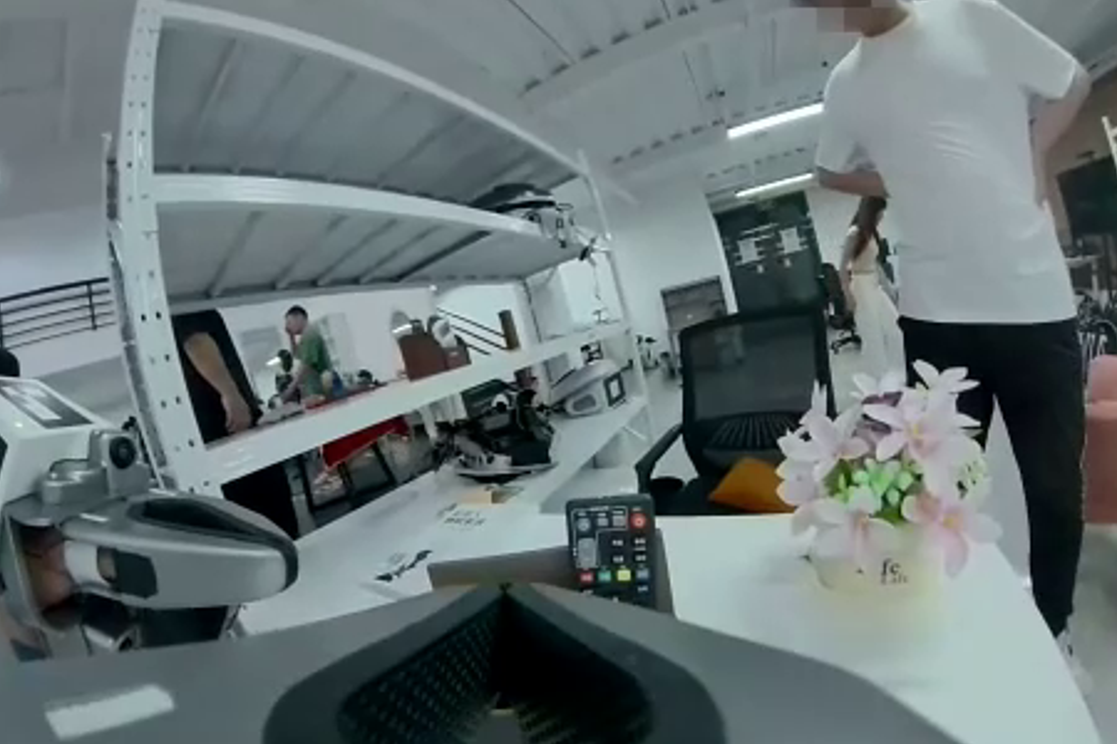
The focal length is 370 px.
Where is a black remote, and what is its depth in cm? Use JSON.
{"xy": [606, 531], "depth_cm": 20.1}
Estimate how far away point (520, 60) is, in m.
2.009
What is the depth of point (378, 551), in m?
0.832
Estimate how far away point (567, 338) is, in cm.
133.1
